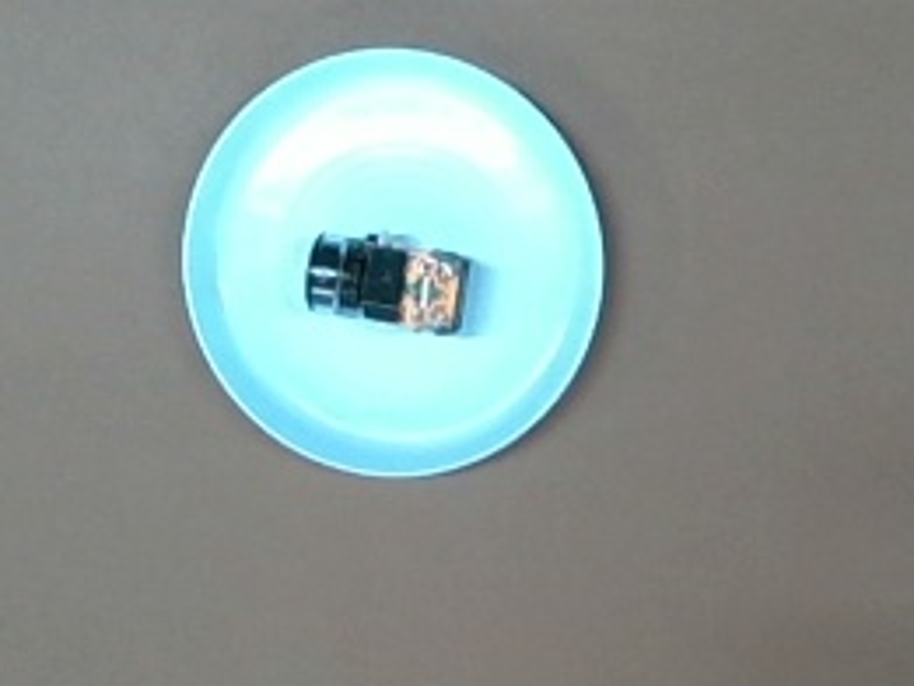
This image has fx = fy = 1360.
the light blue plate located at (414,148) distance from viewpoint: 59.8cm
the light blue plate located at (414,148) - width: 18.5cm
